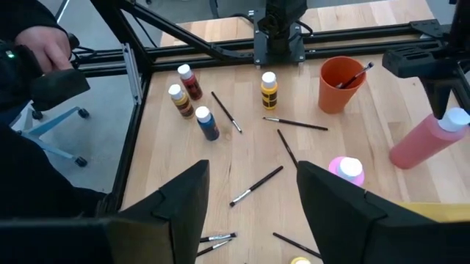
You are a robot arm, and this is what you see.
Scanning the photo from its right edge to its left, does the centre come before or after the cup?
Answer:
after
If the cup were knocked straight sideways toward the farther of the photo's left and right edges, which edge would it head for, left or right?
Answer:
left
Reading the camera's view from left to right, is the gripper reached after the pink paint bottle at (436, 133)?
Answer:
no
